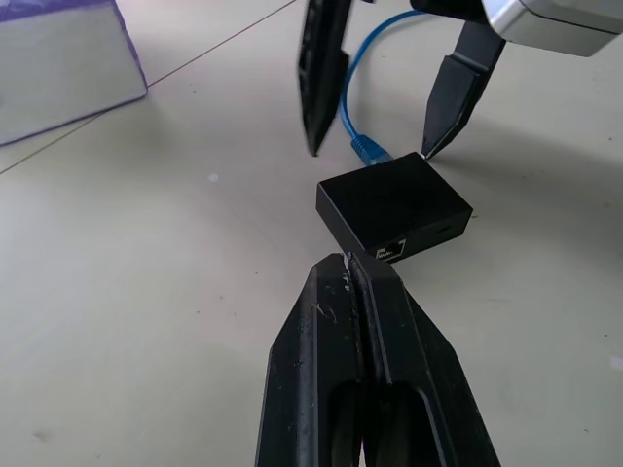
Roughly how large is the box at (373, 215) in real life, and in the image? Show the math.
Physical span ≈ 5.7 cm
Opposite edges: (330, 230), (453, 190)
Apparent span = √((453 − 330)² + (230 − 190)²) = 129 px
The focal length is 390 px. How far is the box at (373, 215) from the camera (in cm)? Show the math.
Depth = focal length × physical span ÷ apparent span = 390 × 5.7 ÷ 129 = 17.2 cm
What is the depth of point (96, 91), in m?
0.213
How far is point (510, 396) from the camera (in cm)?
12.2
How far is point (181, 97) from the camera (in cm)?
23.4
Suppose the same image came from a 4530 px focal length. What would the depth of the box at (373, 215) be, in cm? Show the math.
Depth = focal length × physical span ÷ apparent span = 4530 × 5.7 ÷ 129 = 200.2 cm
